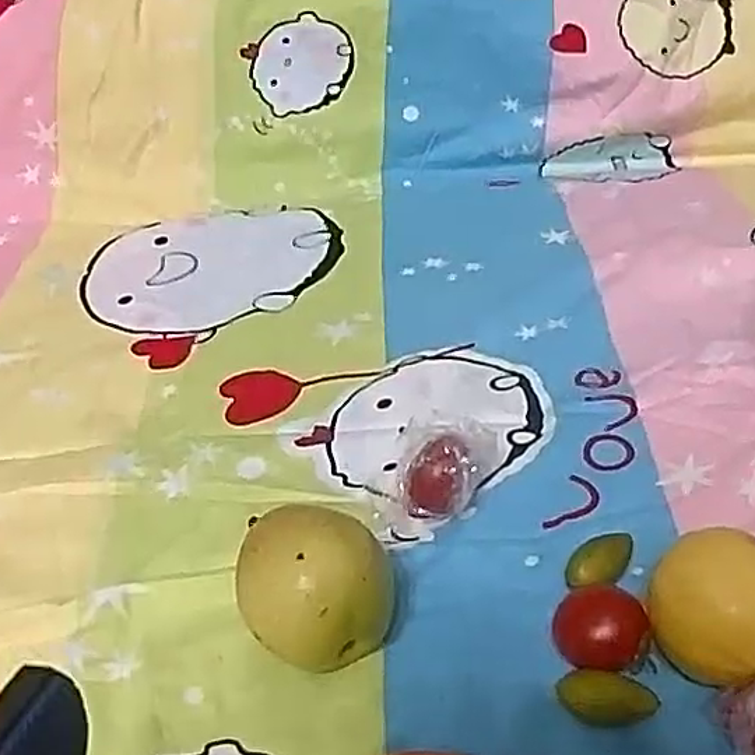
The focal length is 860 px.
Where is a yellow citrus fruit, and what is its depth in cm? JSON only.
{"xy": [722, 603], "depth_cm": 26.8}
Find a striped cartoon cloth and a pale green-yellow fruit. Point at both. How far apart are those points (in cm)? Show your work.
Striped cartoon cloth: at (229, 102), depth ≈ 57.6 cm
Pale green-yellow fruit: at (312, 589), depth ≈ 27.7 cm
Difference across the image ≈ 31.2 cm
Depth difference = 57.6 − 27.7 = 29.9 cm
Distance = √(difference across the image² + depth difference²) = √(31.2² + 29.9²) = 43.2 cm
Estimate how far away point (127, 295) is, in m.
0.491
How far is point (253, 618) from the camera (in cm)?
28.4
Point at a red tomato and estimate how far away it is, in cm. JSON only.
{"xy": [599, 624], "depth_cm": 28.6}
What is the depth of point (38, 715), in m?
0.092
